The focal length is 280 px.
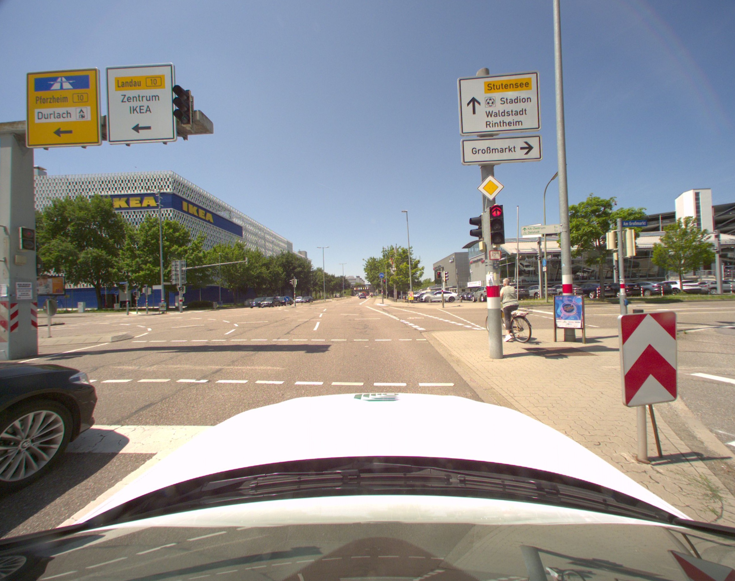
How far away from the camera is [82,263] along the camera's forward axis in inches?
1624

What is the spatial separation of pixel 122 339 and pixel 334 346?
786 centimetres

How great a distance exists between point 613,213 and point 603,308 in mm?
7500

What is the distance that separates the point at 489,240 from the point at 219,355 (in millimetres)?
51103

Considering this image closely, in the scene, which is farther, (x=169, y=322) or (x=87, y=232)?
(x=87, y=232)

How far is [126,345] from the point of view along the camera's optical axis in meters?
8.38

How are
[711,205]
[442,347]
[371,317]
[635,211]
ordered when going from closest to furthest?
[442,347] → [371,317] → [635,211] → [711,205]

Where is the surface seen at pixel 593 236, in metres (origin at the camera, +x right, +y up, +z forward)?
(15.10, 3.55, 18.79)

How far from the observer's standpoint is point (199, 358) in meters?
6.36

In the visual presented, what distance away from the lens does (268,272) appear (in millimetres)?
59709

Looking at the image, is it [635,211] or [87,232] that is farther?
[87,232]

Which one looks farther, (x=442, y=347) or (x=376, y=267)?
(x=376, y=267)

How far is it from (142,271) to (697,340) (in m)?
60.8

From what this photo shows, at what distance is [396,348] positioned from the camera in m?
7.09

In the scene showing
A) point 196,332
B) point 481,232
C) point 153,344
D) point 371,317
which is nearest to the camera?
point 481,232

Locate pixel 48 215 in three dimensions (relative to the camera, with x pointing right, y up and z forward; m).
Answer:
(-51.13, 11.41, 43.42)

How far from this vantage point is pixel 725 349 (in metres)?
6.08

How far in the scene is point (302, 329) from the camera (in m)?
11.2

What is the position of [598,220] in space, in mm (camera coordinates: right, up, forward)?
(15808, 4745, 19229)

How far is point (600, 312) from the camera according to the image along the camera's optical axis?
47.5 ft

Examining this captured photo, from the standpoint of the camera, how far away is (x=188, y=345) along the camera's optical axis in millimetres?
8185

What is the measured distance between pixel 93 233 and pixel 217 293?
33.2 meters

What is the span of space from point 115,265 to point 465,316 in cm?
5291
